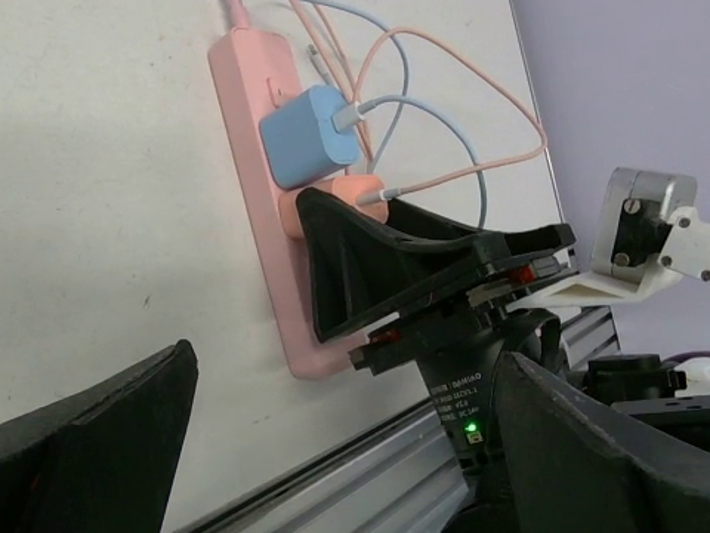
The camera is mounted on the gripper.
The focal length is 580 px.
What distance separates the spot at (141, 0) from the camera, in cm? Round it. 31cm
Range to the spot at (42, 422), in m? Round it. 0.09m
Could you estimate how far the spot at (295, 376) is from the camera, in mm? 336mm
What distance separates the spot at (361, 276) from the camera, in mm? 271mm
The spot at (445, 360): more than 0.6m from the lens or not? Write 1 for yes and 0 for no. 0
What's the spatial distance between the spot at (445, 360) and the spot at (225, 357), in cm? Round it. 12cm
